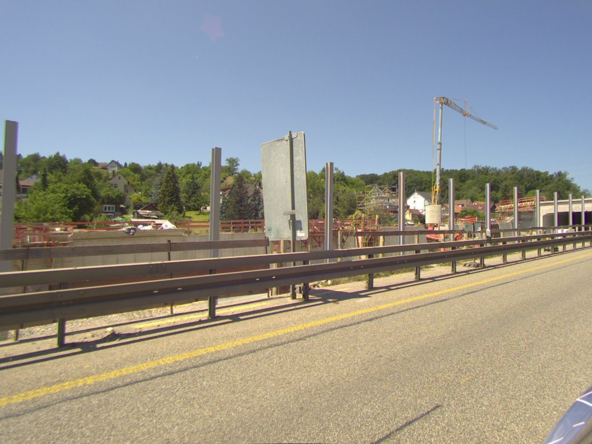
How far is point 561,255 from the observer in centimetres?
1576

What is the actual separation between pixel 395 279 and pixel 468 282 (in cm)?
173

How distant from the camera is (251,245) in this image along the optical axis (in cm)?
705

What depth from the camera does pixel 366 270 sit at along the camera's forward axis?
25.3ft

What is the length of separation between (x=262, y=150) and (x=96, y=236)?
82.5 feet

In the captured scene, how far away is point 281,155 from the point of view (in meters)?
7.51

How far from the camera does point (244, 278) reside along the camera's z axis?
3529 centimetres

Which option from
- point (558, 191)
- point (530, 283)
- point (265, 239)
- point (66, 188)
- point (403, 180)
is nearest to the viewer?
point (265, 239)

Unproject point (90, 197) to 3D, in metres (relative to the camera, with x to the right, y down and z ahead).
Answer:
(-39.42, -4.53, 70.05)

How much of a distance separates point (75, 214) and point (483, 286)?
72.4 m

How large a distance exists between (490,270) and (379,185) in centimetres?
5348

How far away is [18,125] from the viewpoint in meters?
8.06

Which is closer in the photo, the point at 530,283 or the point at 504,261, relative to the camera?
the point at 530,283

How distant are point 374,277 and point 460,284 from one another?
213 cm

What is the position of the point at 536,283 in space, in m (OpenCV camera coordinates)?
(5.70, 1.41, 8.76)

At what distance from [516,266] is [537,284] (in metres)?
3.60

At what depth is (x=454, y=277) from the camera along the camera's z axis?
9761mm

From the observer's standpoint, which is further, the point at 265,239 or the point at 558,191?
the point at 558,191

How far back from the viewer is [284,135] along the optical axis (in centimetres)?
733

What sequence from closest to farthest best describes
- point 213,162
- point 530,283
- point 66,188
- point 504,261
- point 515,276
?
point 530,283 < point 515,276 < point 213,162 < point 504,261 < point 66,188

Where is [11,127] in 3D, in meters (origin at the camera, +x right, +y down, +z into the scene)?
(-6.19, -1.98, 7.93)

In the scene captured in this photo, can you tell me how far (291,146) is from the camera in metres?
7.22

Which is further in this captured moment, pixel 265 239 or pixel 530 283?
pixel 530 283
